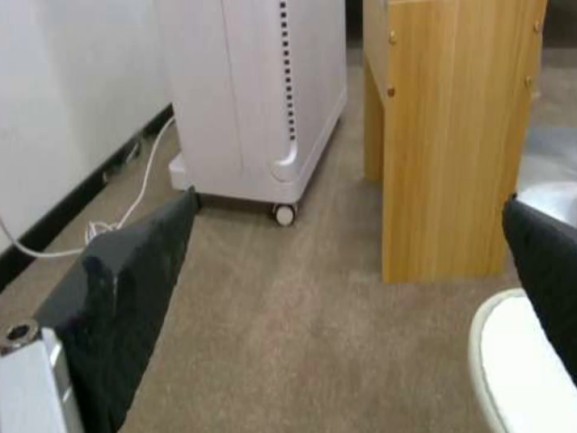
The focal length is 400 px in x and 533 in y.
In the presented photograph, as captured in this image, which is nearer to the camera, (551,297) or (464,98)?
(551,297)

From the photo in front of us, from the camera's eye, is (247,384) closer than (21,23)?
Yes

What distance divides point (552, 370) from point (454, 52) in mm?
421

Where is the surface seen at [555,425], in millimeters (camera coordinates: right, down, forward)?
(159, 93, 223)

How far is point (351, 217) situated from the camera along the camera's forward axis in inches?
35.91

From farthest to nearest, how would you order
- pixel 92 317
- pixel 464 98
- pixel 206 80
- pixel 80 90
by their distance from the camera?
pixel 80 90
pixel 206 80
pixel 464 98
pixel 92 317

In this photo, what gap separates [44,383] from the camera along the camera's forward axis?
0.071 m

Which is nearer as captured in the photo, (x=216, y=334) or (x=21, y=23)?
(x=216, y=334)

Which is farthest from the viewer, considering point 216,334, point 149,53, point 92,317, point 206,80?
point 149,53

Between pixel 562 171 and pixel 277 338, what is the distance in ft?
2.484

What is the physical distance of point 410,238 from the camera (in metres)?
0.703

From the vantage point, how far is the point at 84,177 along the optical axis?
107.6cm

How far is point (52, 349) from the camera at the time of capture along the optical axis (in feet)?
0.253

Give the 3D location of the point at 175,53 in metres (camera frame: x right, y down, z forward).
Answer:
(-0.229, -0.250, 0.824)

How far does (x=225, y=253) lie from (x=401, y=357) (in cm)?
41.6

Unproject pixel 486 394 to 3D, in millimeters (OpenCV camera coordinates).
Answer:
(122, 83, 236)

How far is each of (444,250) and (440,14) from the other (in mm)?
314

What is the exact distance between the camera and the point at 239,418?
1.940 ft

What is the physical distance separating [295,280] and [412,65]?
37.6cm

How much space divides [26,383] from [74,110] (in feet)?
3.592

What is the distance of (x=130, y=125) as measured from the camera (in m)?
1.242

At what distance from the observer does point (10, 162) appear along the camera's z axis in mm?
871

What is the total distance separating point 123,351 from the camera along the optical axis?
9.3cm
